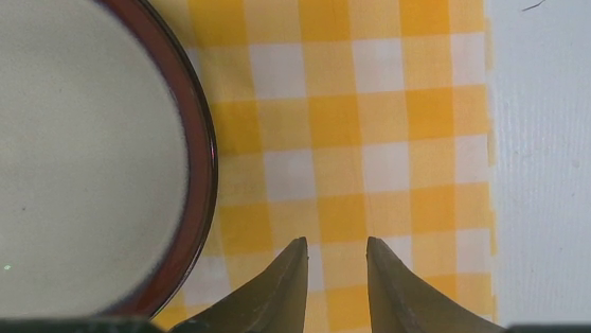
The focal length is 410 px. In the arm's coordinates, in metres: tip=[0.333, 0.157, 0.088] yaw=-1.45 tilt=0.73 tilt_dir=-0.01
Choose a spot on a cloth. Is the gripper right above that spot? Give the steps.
Cloth: at (335, 50)
Going straight down, the gripper lands at: (322, 210)
Gap right in the picture ≈ 0.007 m
Gap up in the picture ≈ 0.081 m
Picture right, in the arm's axes = (cos(yaw), sin(yaw)) = (cos(-1.45), sin(-1.45)) = (0.121, -0.993)
Picture up, in the arm's axes = (-sin(yaw), cos(yaw)) = (0.993, 0.121)
Move = gap right * picture right + gap up * picture up = 0.007 * (0.121, -0.993) + 0.081 * (0.993, 0.121) = (0.081, 0.003) m
Goal = tip + move = (0.333, 0.157) + (0.081, 0.003) = (0.414, 0.160) m
Length of the move = sqrt(0.081^2 + 0.003^2) = 0.081 m
Lined up (within 0.02 m)? 0.081 >= 0.02, so no
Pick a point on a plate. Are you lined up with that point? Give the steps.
Plate: at (109, 147)
Going straight down, the gripper lands at: (322, 210)
Gap right in the picture ≈ -0.101 m
Gap up in the picture ≈ 0.034 m
Picture right, in the arm's axes = (cos(yaw), sin(yaw)) = (cos(-1.45), sin(-1.45)) = (0.121, -0.993)
Picture up, in the arm's axes = (-sin(yaw), cos(yaw)) = (0.993, 0.121)
Move = gap right * picture right + gap up * picture up = -0.101 * (0.121, -0.993) + 0.034 * (0.993, 0.121) = (0.022, 0.104) m
Goal = tip + move = (0.333, 0.157) + (0.022, 0.104) = (0.355, 0.261) m
Length of the move = sqrt(0.022^2 + 0.104^2) = 0.106 m
Lined up (within 0.02 m)? 0.106 >= 0.02, so no
